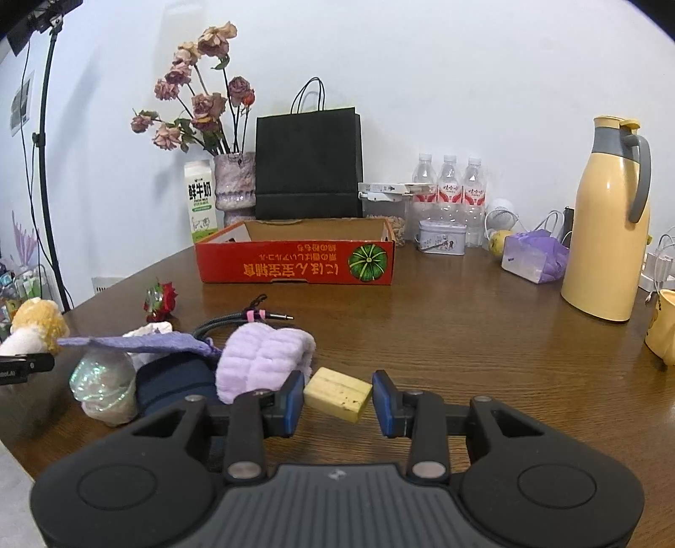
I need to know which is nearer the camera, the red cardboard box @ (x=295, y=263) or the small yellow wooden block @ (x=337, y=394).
small yellow wooden block
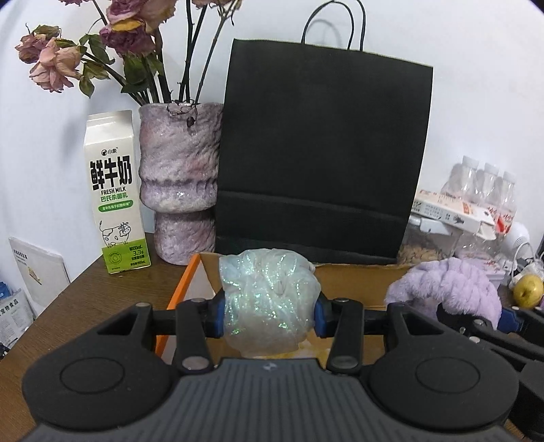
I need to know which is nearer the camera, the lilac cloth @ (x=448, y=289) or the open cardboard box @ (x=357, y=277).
lilac cloth
